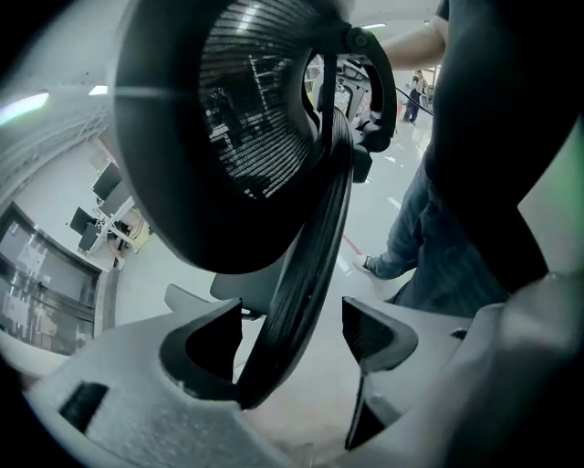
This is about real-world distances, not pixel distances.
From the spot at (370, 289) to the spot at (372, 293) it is 3.8 centimetres.
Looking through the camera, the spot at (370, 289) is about 93.9 centimetres away.
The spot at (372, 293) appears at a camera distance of 91.6 centimetres.
